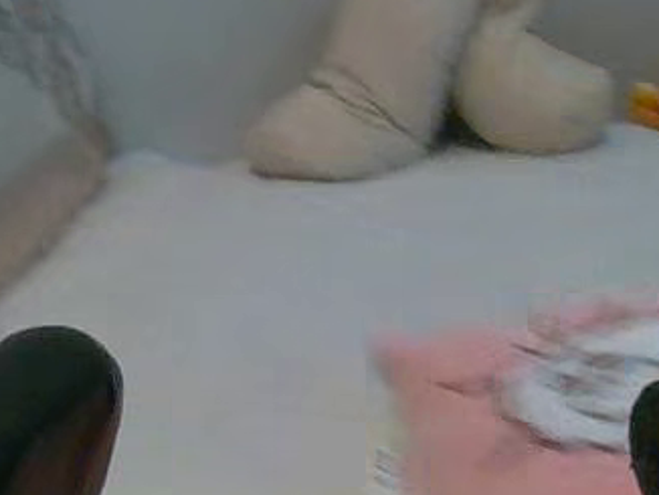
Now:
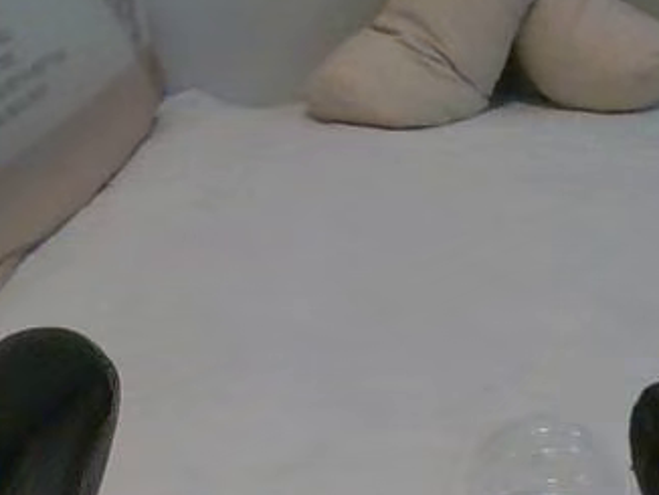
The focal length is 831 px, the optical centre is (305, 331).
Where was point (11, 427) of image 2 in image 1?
on the gripper
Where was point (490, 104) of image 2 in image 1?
[428, 151]
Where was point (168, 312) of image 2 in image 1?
hidden
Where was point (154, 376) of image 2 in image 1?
hidden
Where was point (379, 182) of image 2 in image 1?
[310, 242]
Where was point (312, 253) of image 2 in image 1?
[235, 321]
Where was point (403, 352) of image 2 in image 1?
[312, 425]
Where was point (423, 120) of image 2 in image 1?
[360, 173]
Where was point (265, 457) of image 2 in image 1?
out of view
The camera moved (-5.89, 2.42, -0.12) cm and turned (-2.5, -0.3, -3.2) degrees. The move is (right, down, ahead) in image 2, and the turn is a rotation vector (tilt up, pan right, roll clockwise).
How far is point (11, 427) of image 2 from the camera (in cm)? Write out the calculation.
Match in image 1: it moves with the camera, so can't triangulate
Depth: about 7.8 cm
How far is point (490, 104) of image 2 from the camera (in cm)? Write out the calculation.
Match in image 1: (428, 151)
Lens distortion: small
Without the rotation = (428, 151) rotated by (2.5, 0.3, 3.2) degrees = (445, 120)
Disparity in x = 445 - 490 = -45 px
Pixels from centre = 445 - 305 = 140 px
Depth = (focal length * move right - pixels from centre * move ahead) / disparity = (831 * (-5.89) - 140 * (-0.12)) / (-45) = (-4894.59 - (-16.8)) / (-45) = -4877.79 / (-45) = 108.4 cm
